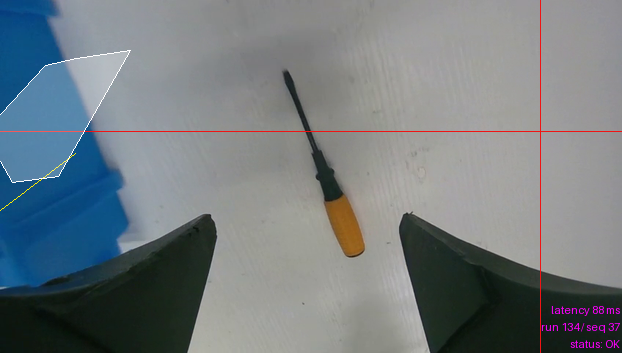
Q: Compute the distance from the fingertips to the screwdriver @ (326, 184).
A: 116 mm
